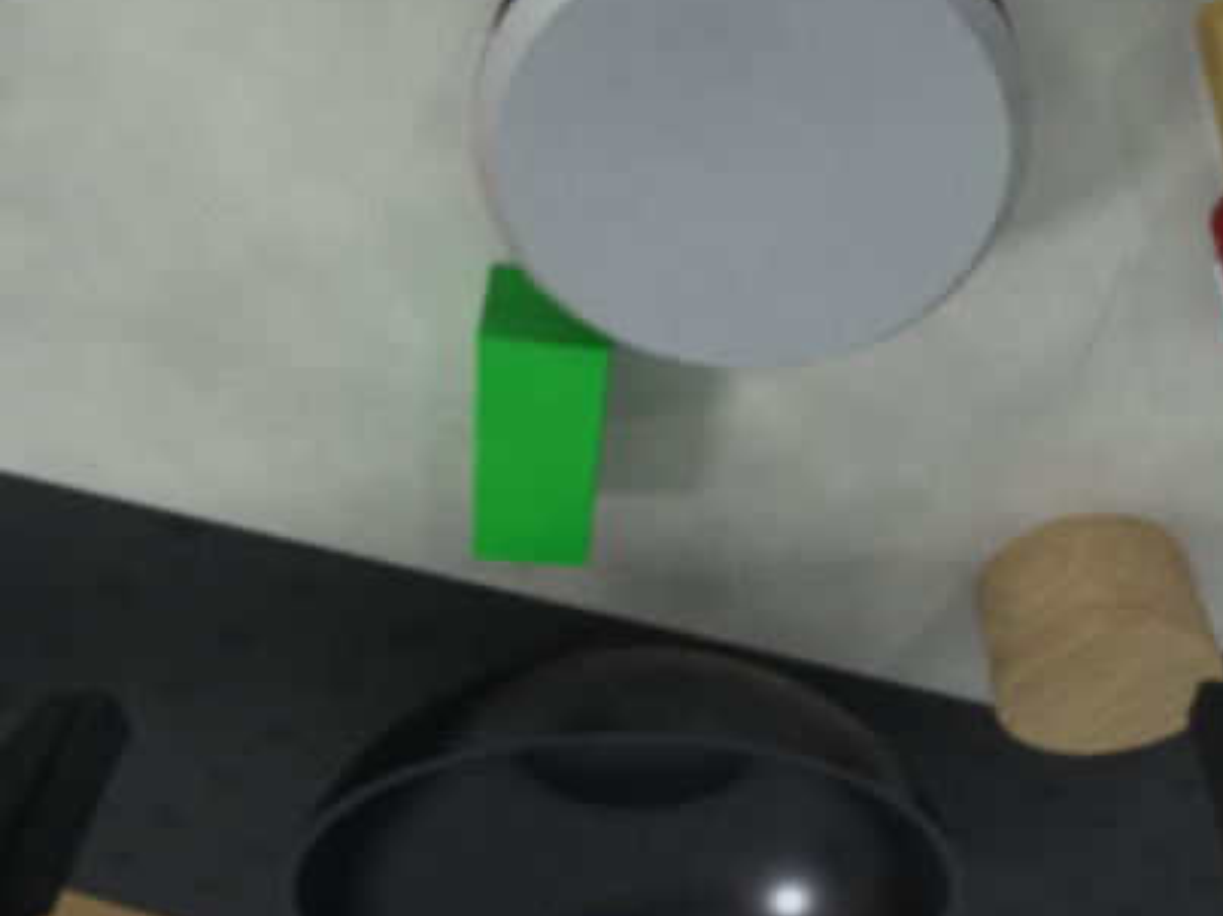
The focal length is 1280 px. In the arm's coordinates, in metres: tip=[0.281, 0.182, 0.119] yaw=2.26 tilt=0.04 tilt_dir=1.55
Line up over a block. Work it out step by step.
Block: pixel (535, 426)
Where the gripper would land: (676, 103)
Offset right in the picture ~ -0.031 m
Offset up in the picture ~ -0.077 m
Picture right, in the arm's axes = (cos(yaw), sin(yaw)) = (cos(2.26), sin(2.26)) = (-0.636, 0.772)
Picture up, in the arm's axes = (-sin(yaw), cos(yaw)) = (-0.772, -0.636)
Move = offset right * picture right + offset up * picture up = -0.031 * (-0.636, 0.772) + (-0.077) * (-0.772, -0.636) = (0.079, 0.025) m
Target = tip + move = (0.281, 0.182) + (0.079, 0.025) = (0.360, 0.207) m
Distance to move = sqrt(0.079**2 + 0.025**2) = 0.083 m
Already lined up (within 0.02 m)? 0.083 >= 0.02, so no
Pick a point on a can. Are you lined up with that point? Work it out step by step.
Can: pixel (751, 95)
Where the gripper would land: (676, 103)
Offset right in the picture ~ 0.011 m
Offset up in the picture ~ 0.001 m
Picture right, in the arm's axes = (cos(yaw), sin(yaw)) = (cos(2.26), sin(2.26)) = (-0.636, 0.772)
Picture up, in the arm's axes = (-sin(yaw), cos(yaw)) = (-0.772, -0.636)
Move = offset right * picture right + offset up * picture up = 0.011 * (-0.636, 0.772) + 0.001 * (-0.772, -0.636) = (-0.008, 0.008) m
Target = tip + move = (0.281, 0.182) + (-0.008, 0.008) = (0.273, 0.190) m
Distance to move = sqrt((-0.008)**2 + 0.008**2) = 0.011 m
Lined up (within 0.02 m)? 0.011 < 0.02, so yes
